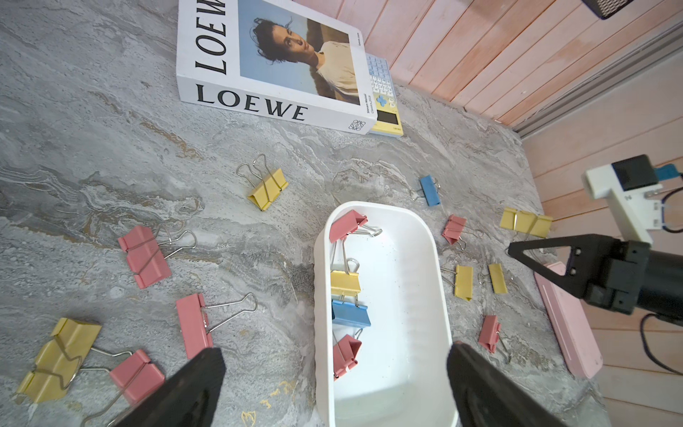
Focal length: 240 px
Which side of the yellow binder clip at [345, 282] needs a block so the pink clip at [136, 375] can't slide sideways into it, right or left, from the camera's view?
Answer: Left
If the yellow binder clip at [345, 282] were packed so it is in the same image column as the pink clip at [136, 375], would that mean pushing it left?
Answer: Yes
If this photo were rotated 180 degrees, which would then sit nearer the bottom edge, the pink clip at [136, 375] or the yellow binder clip at [345, 282]?
Answer: The yellow binder clip
Would a student be correct in claiming the camera is closer to the pink clip at [136, 375] than to the yellow binder clip at [345, 282]?
Answer: Yes
If a sonar at the camera pinged, whose echo would come back first, the yellow binder clip at [345, 282] or the pink clip at [136, 375]?
Answer: The pink clip
